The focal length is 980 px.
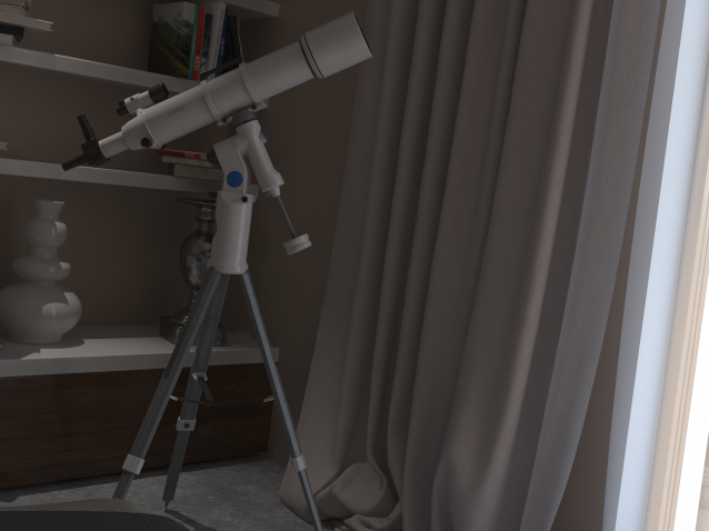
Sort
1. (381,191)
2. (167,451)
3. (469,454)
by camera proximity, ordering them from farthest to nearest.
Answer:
(167,451)
(381,191)
(469,454)

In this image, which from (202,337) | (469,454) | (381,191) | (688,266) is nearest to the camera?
(688,266)

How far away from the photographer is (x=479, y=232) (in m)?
2.55

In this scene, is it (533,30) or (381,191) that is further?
(381,191)

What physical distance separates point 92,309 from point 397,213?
4.11ft

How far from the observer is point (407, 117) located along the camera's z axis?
108 inches

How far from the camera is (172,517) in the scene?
2.79 meters

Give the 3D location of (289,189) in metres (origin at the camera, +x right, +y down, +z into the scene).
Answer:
(-0.23, -0.27, 3.41)

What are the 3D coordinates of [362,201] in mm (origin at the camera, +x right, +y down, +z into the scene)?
(27, -196, 2981)

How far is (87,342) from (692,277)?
187cm

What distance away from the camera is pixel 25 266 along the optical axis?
2976mm

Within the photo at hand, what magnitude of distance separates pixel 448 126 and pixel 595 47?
0.46 m

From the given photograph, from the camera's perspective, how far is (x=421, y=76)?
2.74m

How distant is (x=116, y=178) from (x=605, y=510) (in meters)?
1.79

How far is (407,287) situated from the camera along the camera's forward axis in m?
2.70

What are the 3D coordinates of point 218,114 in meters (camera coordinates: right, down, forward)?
(-0.33, -0.37, 2.40)

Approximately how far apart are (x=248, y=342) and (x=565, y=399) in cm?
141

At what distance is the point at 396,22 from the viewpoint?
283cm

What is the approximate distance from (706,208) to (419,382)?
865mm

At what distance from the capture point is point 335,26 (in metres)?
2.33

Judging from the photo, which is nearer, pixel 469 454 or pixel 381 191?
pixel 469 454

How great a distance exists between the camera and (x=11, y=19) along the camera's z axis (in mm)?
2781
